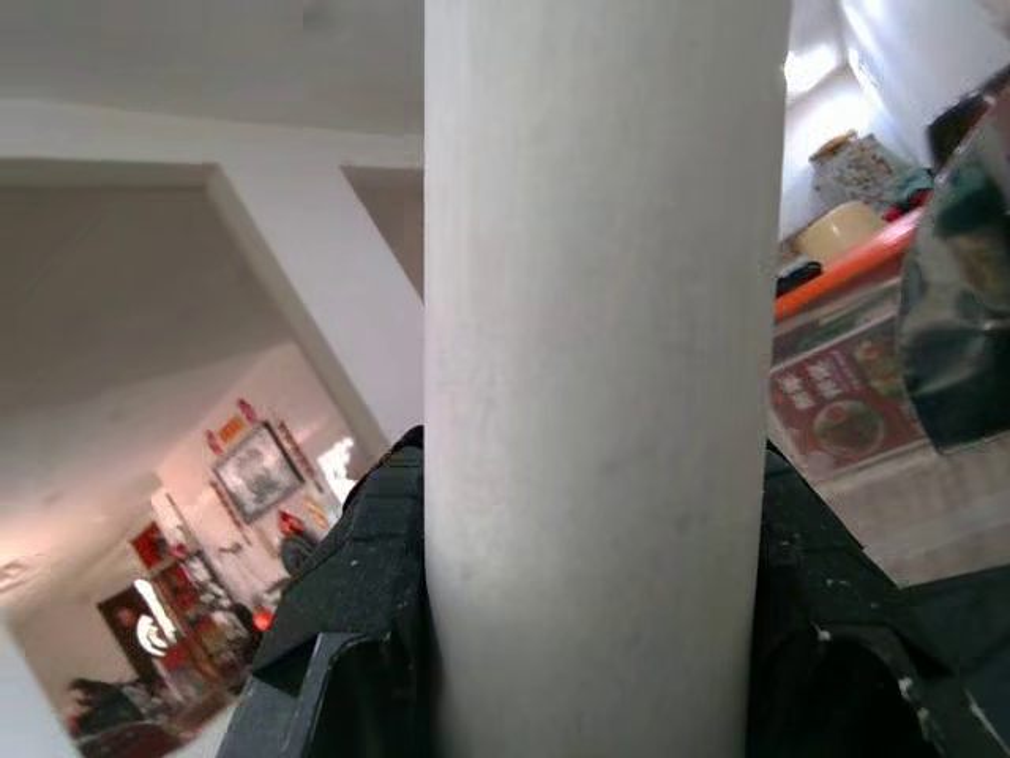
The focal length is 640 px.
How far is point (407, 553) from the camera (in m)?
0.07
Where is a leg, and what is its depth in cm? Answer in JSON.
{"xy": [608, 381], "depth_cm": 5.5}
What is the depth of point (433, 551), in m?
0.06
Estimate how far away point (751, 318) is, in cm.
5.9
